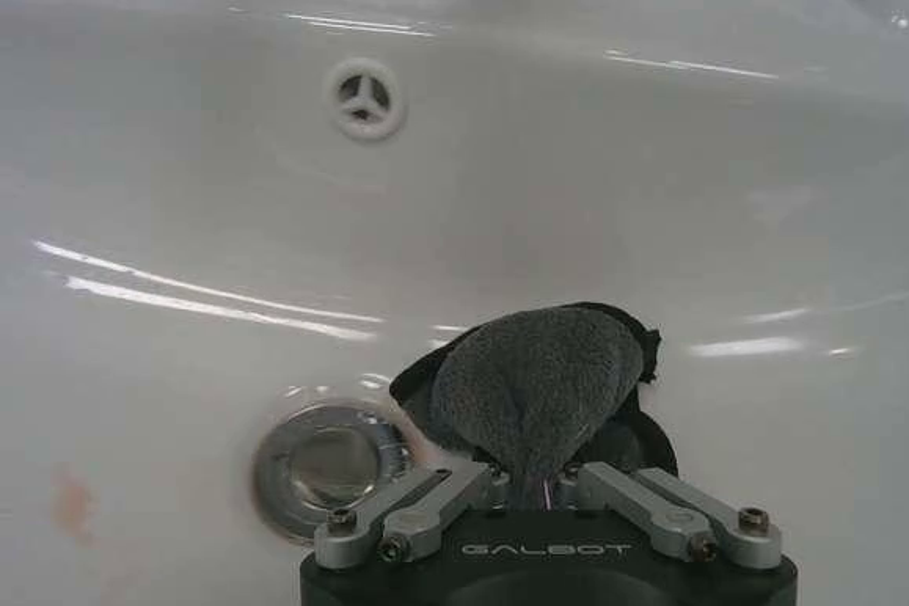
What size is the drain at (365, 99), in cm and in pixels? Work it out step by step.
Physical span ≈ 2.8 cm
Endpoints: (352, 60), (378, 139)
Span in pixels = sqrt((378 - 352)^2 + (139 - 60)^2) = 83 px
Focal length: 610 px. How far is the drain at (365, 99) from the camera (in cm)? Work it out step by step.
Depth = focal length * physical span / span in pixels = 610 * 2.8 / 83 = 20.6 cm
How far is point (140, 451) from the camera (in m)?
0.241
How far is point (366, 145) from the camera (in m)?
0.229
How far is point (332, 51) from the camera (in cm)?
20.8
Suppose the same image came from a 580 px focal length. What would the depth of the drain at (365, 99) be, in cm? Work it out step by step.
Depth = focal length * physical span / span in pixels = 580 * 2.8 / 83 = 19.6 cm
